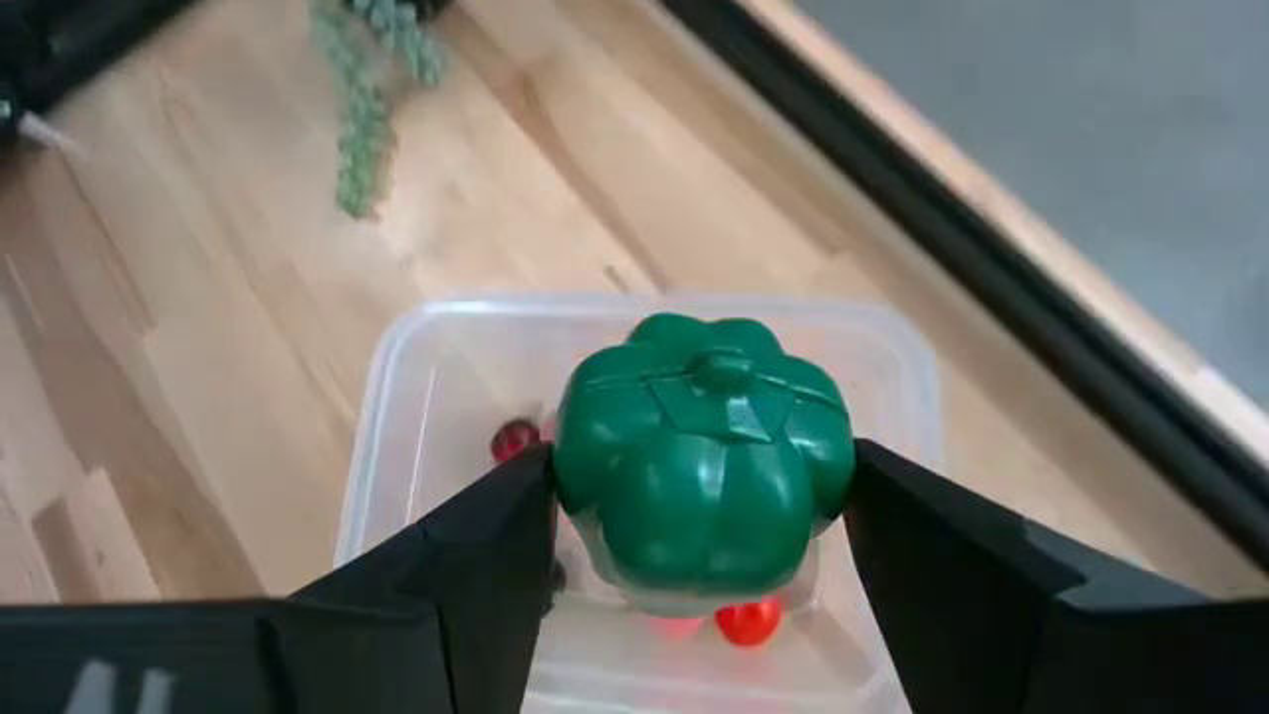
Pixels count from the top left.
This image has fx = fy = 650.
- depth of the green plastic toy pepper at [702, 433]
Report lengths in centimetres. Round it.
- around 9 centimetres
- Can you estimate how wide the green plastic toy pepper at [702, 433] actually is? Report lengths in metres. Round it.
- around 0.04 metres
